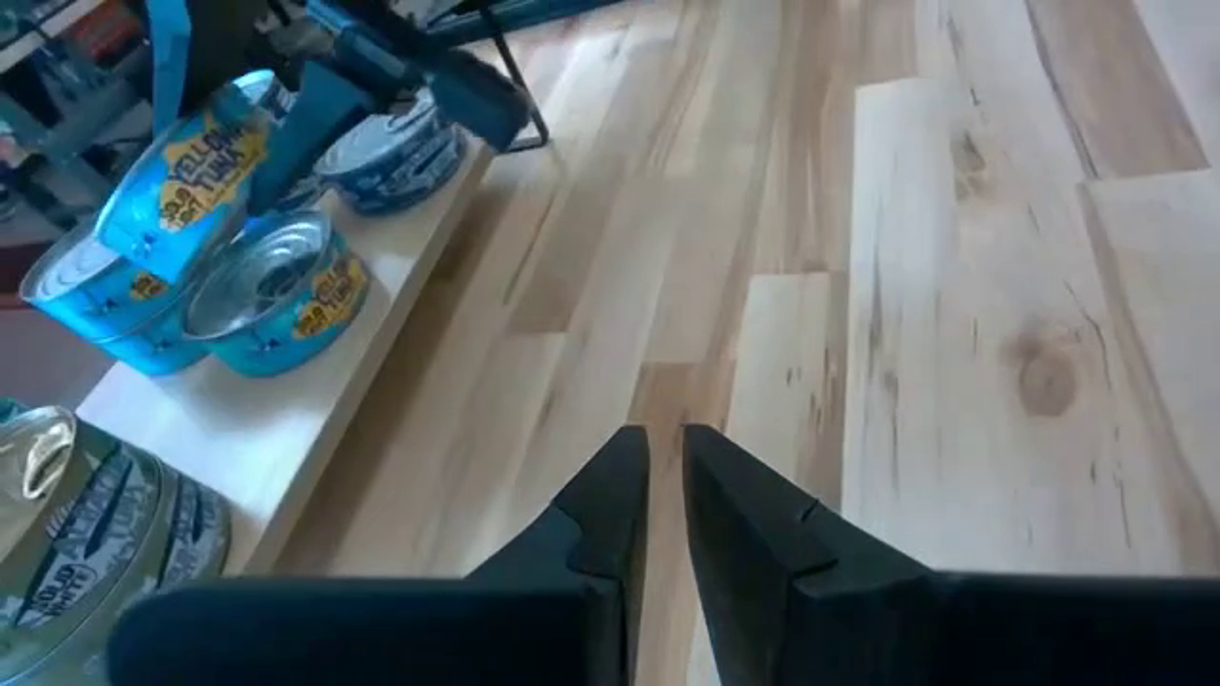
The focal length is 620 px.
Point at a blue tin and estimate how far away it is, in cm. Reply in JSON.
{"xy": [277, 302], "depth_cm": 27.5}
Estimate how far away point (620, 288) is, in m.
0.32
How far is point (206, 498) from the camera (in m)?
0.24
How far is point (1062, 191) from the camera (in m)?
0.26
